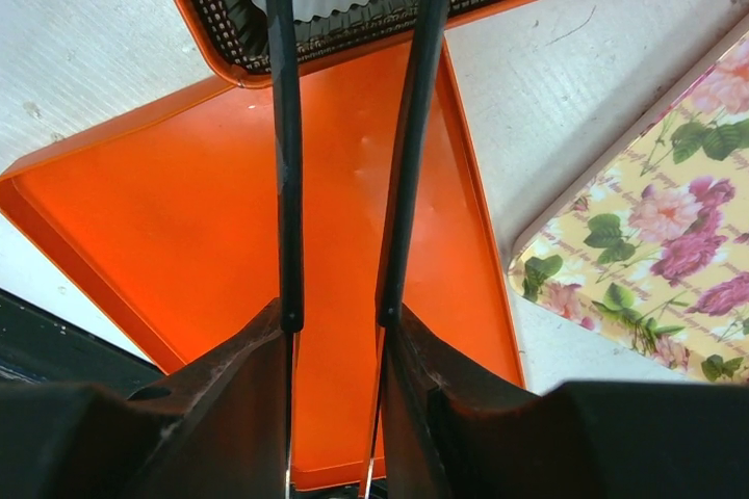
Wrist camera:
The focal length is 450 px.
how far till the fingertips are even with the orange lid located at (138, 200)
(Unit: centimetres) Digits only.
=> 7.3
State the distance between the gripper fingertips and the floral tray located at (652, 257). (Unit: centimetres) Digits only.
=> 18.5
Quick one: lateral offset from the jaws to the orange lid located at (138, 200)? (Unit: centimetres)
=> 9.4 left
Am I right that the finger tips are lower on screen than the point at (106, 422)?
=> no
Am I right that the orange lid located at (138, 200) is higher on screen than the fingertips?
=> yes
